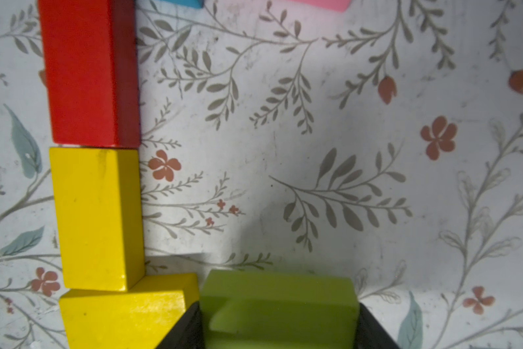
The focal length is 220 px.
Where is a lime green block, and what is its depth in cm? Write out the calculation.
Location: (273, 315)
Edges: (201, 309), (356, 322)
Apparent size = √((356 - 201)² + (322 - 309)²) = 156 px
True size ≈ 5.8 cm
Depth = focal length · true size / apparent size = 220 · 5.8 / 156 = 8.2 cm
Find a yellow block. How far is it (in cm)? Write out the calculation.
Location: (95, 175)
Edges: (93, 148), (101, 290)
Apparent size = √((101 - 93)² + (290 - 148)²) = 142 px
True size ≈ 6.1 cm
Depth = focal length · true size / apparent size = 220 · 6.1 / 142 = 9.5 cm
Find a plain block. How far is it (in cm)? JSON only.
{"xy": [88, 25], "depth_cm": 8.6}
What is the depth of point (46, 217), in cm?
11.7
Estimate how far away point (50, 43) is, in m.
0.088
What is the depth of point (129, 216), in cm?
10.2
